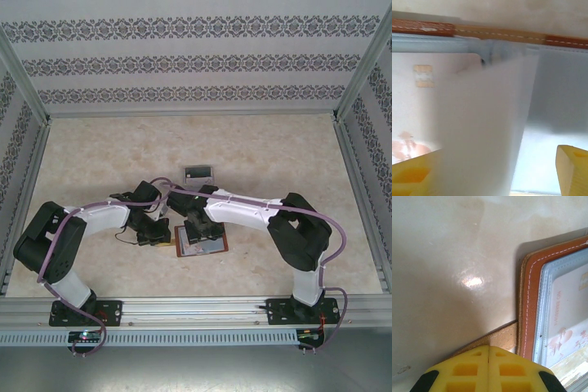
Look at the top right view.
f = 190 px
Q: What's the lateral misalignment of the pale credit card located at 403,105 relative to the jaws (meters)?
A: 0.06 m left
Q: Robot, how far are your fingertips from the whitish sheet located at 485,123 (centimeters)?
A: Approximately 2 cm
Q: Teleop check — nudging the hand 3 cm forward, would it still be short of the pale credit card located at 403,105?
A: No
